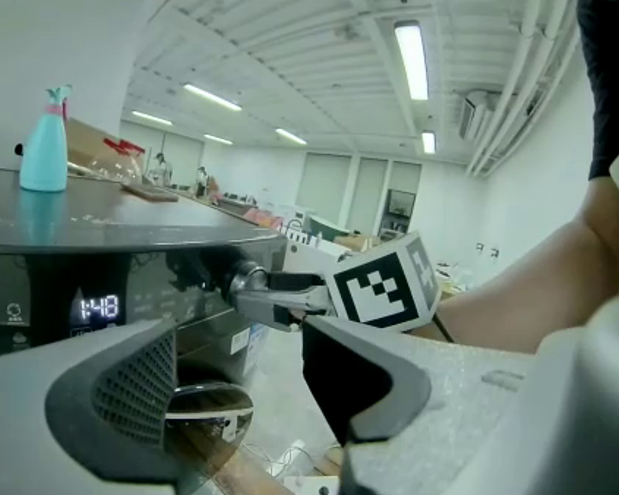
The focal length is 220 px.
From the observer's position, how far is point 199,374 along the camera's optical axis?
0.779 feet

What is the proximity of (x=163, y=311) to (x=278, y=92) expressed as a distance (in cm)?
408.0

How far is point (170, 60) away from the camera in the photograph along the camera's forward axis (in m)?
2.175

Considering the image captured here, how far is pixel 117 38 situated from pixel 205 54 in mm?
1978

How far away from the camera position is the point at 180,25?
1334mm

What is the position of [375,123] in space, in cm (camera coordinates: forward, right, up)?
(409.7, 146.3, 241.8)

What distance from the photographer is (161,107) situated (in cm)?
362.6

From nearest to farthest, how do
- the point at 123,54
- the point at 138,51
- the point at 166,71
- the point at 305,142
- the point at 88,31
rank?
the point at 88,31
the point at 123,54
the point at 138,51
the point at 166,71
the point at 305,142

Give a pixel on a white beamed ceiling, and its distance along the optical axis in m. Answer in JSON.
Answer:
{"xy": [277, 22], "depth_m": 1.561}

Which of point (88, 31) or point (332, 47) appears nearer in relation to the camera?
point (88, 31)

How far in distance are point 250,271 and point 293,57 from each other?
318.0 centimetres

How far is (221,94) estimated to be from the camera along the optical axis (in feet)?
11.371

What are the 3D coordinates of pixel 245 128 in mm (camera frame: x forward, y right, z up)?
(4737, -1494, 2976)

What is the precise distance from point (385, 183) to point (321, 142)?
181.6 centimetres

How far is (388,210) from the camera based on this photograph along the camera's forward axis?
5.258 meters

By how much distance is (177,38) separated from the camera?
1.658m

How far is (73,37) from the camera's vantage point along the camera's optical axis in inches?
15.65

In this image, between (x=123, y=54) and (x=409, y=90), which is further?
(x=409, y=90)
